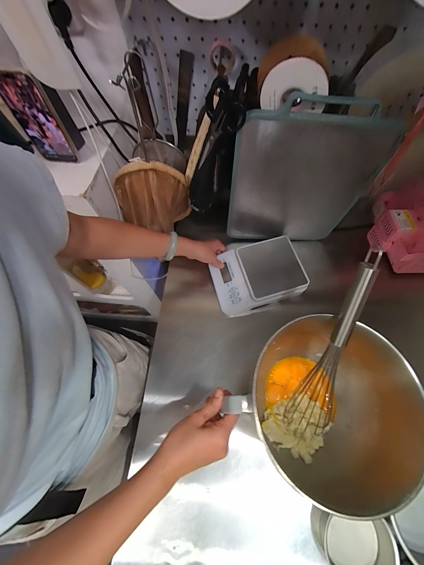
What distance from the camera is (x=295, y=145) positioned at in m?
0.38

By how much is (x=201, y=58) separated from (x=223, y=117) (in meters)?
0.20

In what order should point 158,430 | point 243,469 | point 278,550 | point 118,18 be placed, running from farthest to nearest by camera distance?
1. point 243,469
2. point 278,550
3. point 158,430
4. point 118,18

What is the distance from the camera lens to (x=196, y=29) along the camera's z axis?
39.2 cm

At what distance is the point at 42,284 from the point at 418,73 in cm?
58.2

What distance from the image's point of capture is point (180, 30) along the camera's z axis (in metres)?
0.40

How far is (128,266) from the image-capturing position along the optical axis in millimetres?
707

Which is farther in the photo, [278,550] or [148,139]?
[278,550]

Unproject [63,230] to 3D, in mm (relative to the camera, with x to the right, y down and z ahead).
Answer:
(-195, -72, 324)

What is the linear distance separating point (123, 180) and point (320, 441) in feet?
2.20

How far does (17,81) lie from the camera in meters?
0.38

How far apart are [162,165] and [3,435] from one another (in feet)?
1.56

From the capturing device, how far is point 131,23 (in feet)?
1.31

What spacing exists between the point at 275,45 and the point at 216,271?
0.47 metres

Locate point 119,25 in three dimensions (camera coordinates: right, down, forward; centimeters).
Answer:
(-17.0, -47.7, 40.8)

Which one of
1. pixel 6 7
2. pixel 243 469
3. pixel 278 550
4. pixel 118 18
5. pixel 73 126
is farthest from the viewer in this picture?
pixel 243 469

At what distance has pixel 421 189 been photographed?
0.51 metres

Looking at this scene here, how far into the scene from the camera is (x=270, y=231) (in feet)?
2.09

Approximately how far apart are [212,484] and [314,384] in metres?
1.53

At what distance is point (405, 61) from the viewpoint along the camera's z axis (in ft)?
0.97

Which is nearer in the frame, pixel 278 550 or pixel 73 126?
pixel 73 126

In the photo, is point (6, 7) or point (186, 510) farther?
point (186, 510)

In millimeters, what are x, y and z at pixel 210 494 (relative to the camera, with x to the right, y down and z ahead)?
(0, 1254, 1541)
